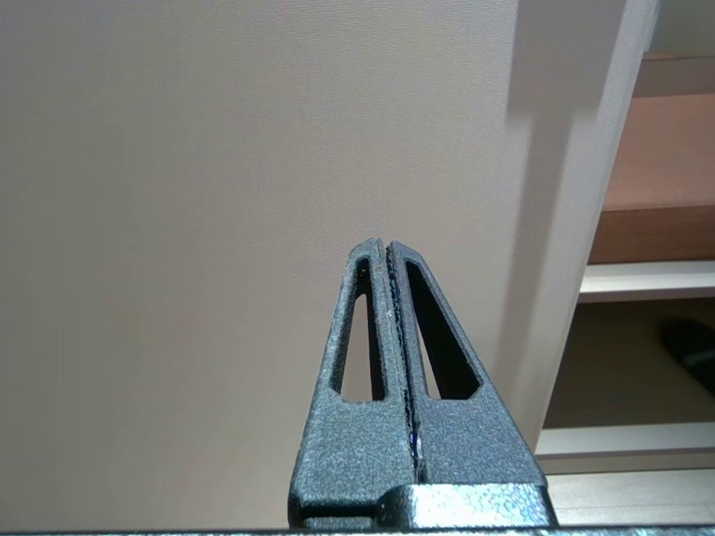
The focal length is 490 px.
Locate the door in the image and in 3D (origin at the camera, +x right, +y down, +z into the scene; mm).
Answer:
(161, 186), at (-167, -70, 408)

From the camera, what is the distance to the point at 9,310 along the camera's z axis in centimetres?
46.4

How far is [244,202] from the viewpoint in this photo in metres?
0.42

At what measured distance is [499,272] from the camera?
47.9 cm

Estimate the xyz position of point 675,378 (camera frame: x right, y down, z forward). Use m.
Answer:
(0.596, 0.208, 0.920)

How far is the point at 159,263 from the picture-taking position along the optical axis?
0.45 m

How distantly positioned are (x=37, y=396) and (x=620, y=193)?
722 millimetres

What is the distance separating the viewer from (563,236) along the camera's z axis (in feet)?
1.51

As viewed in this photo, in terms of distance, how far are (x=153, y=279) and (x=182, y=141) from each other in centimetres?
14.2

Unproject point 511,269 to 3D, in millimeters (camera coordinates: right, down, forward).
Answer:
(150, 2, 478)

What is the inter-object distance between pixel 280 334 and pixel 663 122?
72.0 cm

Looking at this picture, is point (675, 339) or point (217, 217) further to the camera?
point (675, 339)

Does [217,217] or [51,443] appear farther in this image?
[51,443]

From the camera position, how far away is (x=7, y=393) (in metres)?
0.52

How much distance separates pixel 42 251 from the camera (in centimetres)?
43.2

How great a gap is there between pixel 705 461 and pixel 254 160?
2.956 feet

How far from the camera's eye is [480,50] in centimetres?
37.0

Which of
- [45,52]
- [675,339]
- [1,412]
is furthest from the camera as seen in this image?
[675,339]
